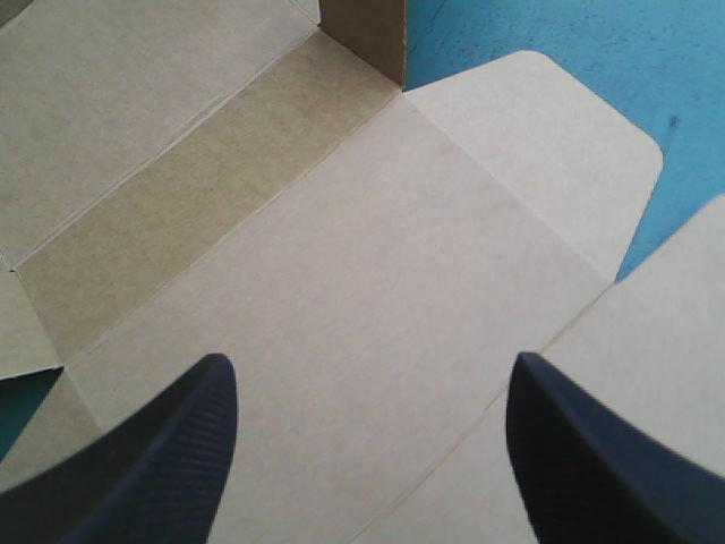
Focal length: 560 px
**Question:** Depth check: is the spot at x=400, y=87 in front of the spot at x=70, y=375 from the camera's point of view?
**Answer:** no

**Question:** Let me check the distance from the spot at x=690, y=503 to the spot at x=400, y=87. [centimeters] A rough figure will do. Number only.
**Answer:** 38

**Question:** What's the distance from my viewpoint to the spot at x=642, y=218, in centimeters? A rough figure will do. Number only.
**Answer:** 35

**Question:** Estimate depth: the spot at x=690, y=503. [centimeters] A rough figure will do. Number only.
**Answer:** 7

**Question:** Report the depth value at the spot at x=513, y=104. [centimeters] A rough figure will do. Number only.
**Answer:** 40

